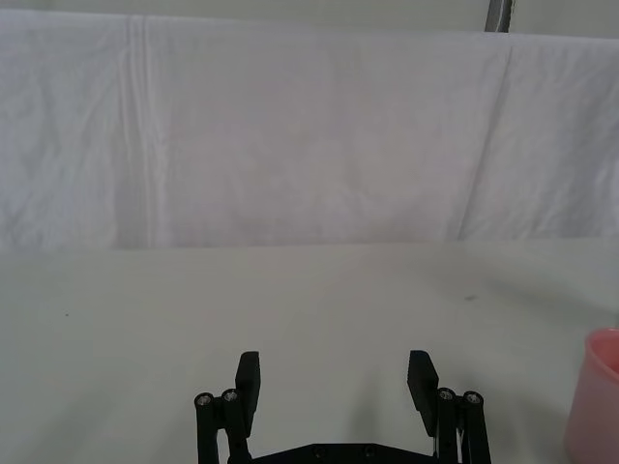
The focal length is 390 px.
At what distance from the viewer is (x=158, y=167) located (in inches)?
21.91

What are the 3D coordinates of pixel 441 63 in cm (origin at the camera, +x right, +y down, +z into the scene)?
(18.1, -23.8, 53.5)

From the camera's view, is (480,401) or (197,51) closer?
(480,401)

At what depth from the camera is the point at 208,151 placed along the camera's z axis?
21.89 inches

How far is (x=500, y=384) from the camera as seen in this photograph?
0.346 meters

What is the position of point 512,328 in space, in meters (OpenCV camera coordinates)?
(0.218, 0.105, 0.418)

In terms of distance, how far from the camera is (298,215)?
24.39 inches

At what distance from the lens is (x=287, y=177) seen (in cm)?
58.9

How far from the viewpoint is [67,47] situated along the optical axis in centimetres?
47.2

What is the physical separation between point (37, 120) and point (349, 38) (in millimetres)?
430

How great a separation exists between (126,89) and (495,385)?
0.550 meters

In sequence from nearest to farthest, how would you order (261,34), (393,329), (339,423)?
(339,423)
(393,329)
(261,34)

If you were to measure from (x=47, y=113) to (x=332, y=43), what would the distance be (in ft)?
1.276

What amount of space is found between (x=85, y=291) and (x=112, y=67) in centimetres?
28.6

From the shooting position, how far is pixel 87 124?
51.6 centimetres

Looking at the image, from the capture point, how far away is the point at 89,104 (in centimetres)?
50.5

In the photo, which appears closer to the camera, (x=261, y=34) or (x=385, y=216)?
(x=261, y=34)

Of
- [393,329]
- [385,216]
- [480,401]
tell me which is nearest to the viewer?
[480,401]

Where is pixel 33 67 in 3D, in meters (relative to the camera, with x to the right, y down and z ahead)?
(-0.350, -0.207, 0.477)

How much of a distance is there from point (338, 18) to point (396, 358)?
1.660ft

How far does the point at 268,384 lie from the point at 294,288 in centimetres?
15.4

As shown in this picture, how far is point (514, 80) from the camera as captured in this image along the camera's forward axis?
0.563m

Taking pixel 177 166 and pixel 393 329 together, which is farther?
pixel 177 166
